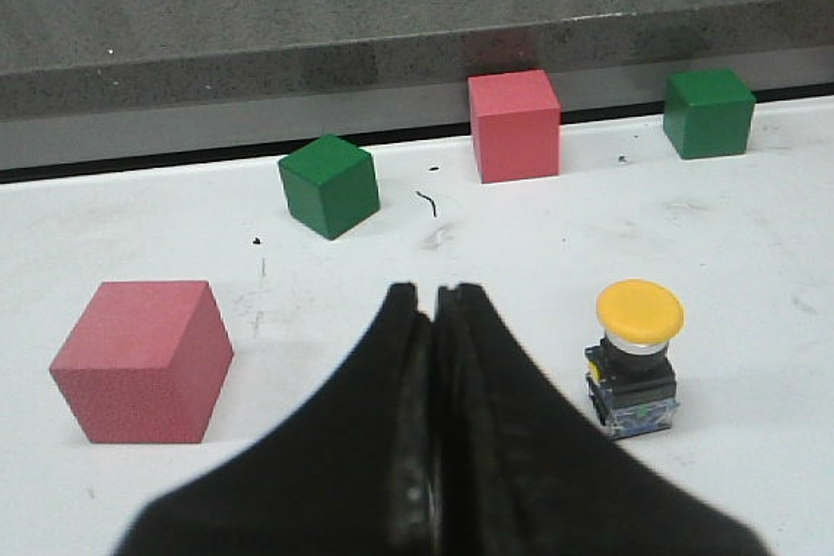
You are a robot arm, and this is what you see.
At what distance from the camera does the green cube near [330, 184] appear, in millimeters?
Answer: 478
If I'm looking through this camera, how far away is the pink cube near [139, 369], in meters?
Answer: 0.339
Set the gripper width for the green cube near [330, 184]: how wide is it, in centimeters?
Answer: 6.9
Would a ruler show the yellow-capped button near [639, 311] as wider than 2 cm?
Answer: yes
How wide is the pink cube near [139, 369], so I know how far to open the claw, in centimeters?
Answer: 9.1
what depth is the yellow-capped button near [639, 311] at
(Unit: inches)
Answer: 12.8
